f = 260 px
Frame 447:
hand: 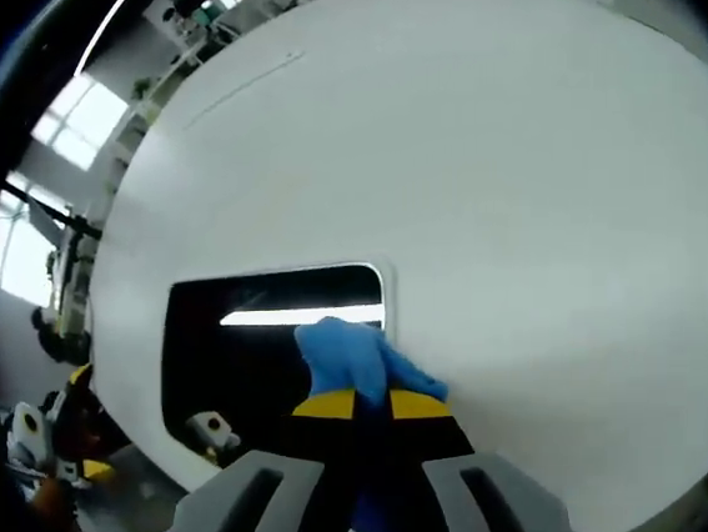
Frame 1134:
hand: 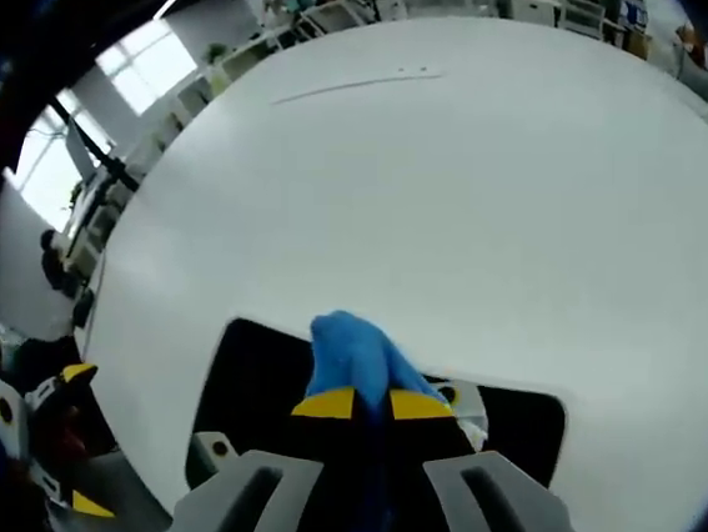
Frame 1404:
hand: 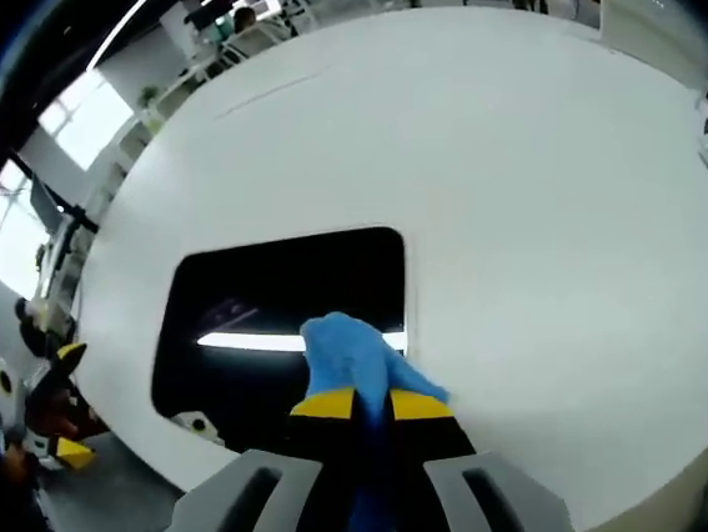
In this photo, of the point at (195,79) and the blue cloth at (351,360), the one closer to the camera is the blue cloth at (351,360).
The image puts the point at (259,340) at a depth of 16.6cm.
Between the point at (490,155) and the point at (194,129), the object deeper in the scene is the point at (194,129).
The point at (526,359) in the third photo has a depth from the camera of 11.6cm.
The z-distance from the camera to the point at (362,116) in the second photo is 27.2cm.
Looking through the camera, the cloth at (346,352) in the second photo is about 11.3cm away.
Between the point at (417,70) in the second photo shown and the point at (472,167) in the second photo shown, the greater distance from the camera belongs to the point at (417,70) in the second photo shown.
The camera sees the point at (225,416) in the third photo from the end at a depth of 16.0cm.
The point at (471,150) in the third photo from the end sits 15.8cm from the camera.
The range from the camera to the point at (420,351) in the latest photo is 13.7cm.
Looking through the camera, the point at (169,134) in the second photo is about 325.3cm away.
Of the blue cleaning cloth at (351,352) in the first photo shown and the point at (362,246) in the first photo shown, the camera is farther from the point at (362,246) in the first photo shown.
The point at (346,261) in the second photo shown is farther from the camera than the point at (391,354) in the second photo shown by 6.9cm.
